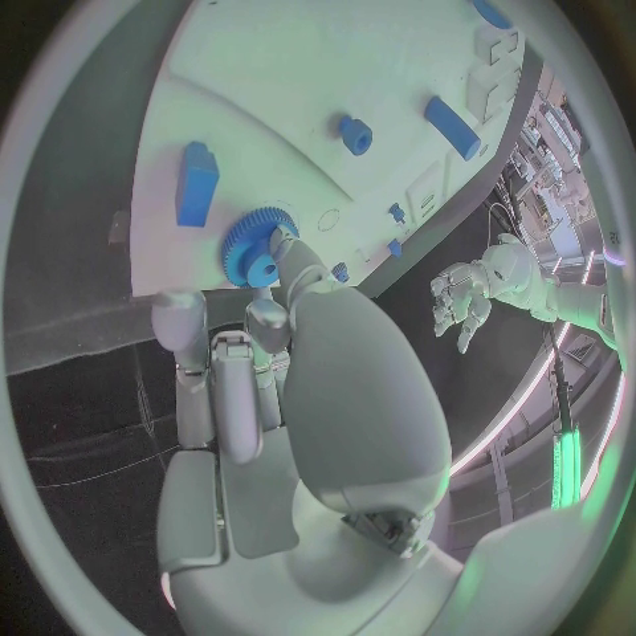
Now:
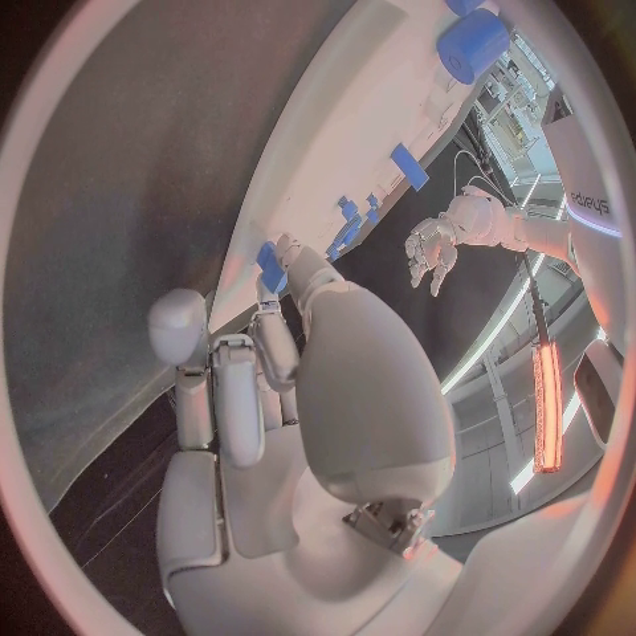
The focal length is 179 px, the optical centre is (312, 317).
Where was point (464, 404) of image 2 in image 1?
[464, 493]
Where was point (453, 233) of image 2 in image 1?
[487, 284]
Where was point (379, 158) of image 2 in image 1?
[407, 94]
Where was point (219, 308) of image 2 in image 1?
[149, 248]
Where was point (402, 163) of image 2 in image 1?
[439, 121]
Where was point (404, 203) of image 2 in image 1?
[429, 264]
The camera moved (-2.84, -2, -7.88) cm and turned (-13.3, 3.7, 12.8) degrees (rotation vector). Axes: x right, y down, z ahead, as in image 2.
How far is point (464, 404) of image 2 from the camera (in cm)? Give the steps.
Same point in image 1: (464, 493)
Lens distortion: too large to triangulate
Depth ~ 224.3 cm
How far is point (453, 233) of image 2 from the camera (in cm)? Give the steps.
Same point in image 1: (487, 284)
Lens distortion: too large to triangulate
Depth ~ 29.6 cm
